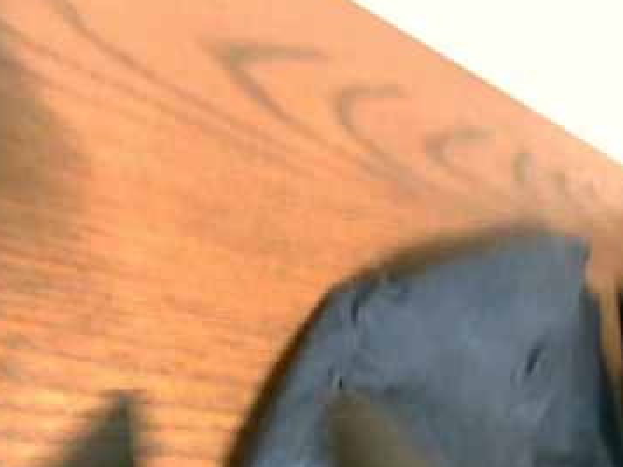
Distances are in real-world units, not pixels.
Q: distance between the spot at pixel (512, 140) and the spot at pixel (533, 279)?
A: Straight line: 0.155m.
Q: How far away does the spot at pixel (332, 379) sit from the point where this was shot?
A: Somewhere near 0.315m.
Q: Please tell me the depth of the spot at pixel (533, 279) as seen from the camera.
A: The depth is 0.466m.
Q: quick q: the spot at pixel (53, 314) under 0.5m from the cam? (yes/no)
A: Yes.
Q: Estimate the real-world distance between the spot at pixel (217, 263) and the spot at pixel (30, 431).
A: I'd say 0.115m.
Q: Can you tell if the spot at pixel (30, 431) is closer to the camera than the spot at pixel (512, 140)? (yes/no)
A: Yes.
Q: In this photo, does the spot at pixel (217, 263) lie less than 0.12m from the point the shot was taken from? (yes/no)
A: No.
